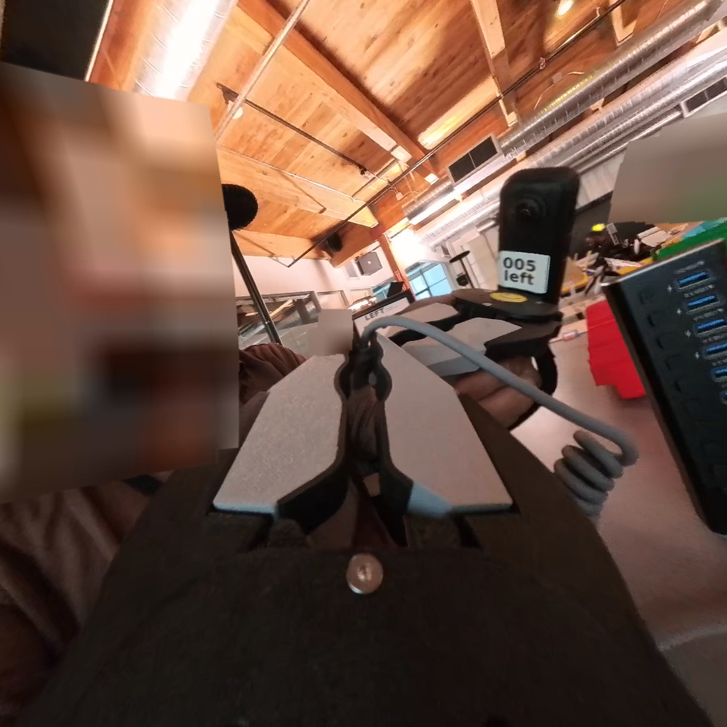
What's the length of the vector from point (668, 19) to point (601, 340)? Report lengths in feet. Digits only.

16.7

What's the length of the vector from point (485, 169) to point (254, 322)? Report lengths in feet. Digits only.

12.8

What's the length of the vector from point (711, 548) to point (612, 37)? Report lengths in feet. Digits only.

19.0

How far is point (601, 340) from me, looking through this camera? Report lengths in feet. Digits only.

1.2

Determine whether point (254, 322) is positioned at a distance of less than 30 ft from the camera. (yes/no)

Yes.

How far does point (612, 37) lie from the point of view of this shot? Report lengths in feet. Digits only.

11.6

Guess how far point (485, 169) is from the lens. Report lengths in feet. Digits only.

13.7

